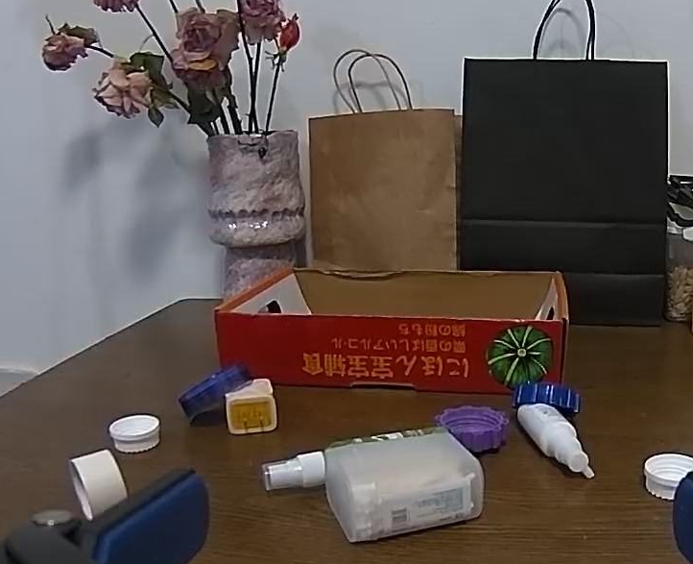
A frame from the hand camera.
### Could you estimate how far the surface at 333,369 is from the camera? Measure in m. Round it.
0.66

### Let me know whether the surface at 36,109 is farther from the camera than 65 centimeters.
Yes

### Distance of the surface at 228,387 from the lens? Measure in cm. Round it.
57

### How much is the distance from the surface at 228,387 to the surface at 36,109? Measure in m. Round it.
0.81

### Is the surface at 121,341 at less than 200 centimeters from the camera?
Yes

